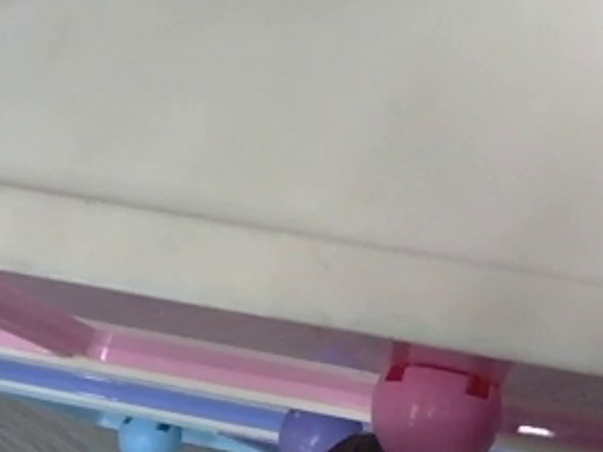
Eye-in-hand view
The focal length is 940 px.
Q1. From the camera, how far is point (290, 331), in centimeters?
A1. The depth is 11.3 cm.

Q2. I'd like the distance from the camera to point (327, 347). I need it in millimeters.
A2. About 122 mm.

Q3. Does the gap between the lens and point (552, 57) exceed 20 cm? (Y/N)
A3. N

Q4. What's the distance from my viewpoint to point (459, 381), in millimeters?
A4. Around 127 mm.

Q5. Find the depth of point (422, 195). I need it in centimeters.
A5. Depth: 10.7 cm.

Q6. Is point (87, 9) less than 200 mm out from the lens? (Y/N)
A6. Y

